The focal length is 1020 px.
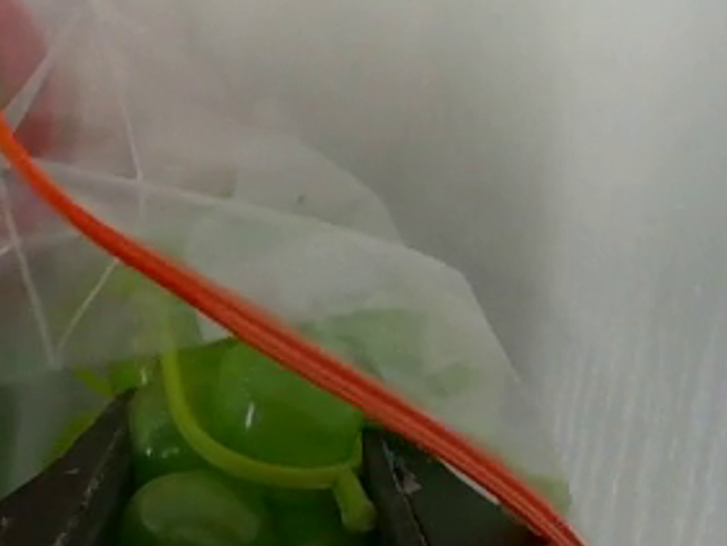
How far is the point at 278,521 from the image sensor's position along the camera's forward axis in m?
0.113

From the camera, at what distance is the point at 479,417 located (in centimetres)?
16.8

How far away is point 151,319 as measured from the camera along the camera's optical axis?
0.133 meters

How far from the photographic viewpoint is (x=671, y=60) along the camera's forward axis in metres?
0.170

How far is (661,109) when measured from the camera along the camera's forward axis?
170mm

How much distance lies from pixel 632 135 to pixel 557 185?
0.047ft

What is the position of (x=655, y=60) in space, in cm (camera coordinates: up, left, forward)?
(3.5, -4.8, 17.1)

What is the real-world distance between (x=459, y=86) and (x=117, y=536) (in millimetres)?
104

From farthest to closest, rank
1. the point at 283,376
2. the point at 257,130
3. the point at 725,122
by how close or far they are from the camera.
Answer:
the point at 257,130 → the point at 725,122 → the point at 283,376

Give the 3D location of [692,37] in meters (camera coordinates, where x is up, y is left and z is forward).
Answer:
(0.038, -0.053, 0.170)

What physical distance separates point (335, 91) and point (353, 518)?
94 millimetres

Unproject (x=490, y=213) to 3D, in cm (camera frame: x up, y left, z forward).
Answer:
(1.0, -2.1, 17.6)

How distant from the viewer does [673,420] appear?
0.165 m

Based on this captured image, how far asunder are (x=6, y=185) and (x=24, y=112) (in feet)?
0.093

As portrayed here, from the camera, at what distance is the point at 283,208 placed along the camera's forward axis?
183 mm

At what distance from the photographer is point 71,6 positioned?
0.199m

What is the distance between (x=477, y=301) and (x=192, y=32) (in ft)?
0.249

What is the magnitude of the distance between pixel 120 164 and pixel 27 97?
0.068 ft

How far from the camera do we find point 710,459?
16.3 cm

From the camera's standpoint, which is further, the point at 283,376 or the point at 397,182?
the point at 397,182

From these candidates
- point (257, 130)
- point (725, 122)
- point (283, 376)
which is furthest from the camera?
point (257, 130)

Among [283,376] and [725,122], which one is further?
[725,122]
